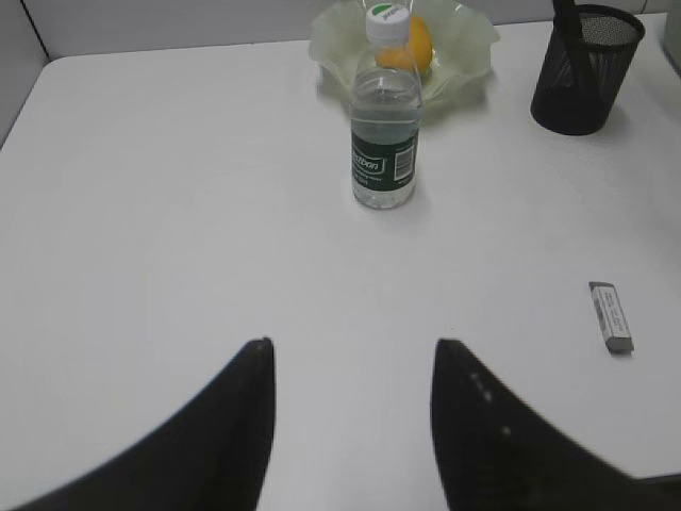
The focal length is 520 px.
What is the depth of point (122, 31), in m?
0.660
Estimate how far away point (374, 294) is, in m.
0.420
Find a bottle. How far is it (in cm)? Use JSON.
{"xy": [386, 89], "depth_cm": 40.1}
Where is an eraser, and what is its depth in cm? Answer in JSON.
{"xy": [603, 293], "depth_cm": 40.7}
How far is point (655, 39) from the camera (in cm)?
67.1
